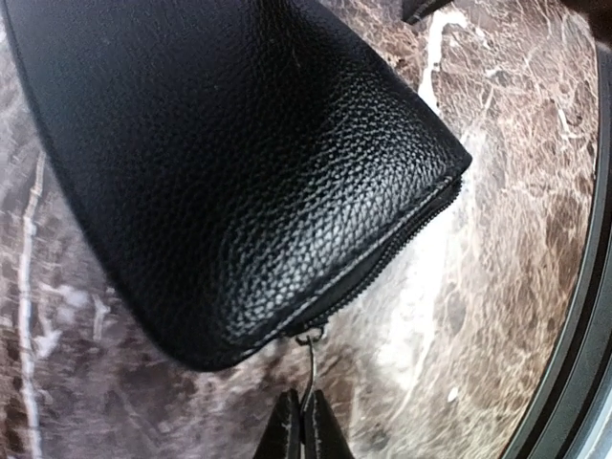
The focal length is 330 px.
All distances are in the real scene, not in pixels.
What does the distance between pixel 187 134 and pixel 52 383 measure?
0.418 ft

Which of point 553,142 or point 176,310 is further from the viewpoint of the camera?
point 553,142

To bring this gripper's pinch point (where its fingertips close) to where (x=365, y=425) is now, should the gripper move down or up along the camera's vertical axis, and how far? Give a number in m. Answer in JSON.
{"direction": "down", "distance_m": 0.017}

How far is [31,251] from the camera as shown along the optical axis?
0.112 meters

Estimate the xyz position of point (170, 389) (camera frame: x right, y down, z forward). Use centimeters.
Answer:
(-4.8, 5.9, 10.7)

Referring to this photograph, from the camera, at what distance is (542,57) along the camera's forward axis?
0.116m

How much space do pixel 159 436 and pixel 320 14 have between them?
0.542 ft

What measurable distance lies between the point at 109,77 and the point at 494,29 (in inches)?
6.45

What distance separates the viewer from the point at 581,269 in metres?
0.107

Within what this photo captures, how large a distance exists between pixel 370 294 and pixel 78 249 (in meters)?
0.114

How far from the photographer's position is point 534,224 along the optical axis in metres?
0.109

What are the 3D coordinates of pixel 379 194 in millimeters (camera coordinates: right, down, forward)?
(20, -9, 79)

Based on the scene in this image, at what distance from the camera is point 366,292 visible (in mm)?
109

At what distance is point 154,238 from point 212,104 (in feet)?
0.123

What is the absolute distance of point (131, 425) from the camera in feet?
0.346

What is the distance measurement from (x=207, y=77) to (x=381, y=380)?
11.2 cm

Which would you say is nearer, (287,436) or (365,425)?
(287,436)

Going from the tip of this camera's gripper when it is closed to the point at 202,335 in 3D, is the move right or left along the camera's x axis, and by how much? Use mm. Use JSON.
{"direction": "left", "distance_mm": 24}

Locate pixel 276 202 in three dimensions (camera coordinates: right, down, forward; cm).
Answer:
(-0.5, -0.7, 7.6)

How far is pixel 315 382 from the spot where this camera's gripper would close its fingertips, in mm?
14

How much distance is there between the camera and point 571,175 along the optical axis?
111mm

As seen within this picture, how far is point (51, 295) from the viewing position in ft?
0.362

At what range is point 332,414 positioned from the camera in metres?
0.075

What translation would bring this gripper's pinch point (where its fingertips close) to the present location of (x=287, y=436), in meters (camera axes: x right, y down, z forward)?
(-0.005, -0.006, -0.027)

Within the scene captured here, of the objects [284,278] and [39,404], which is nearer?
[284,278]
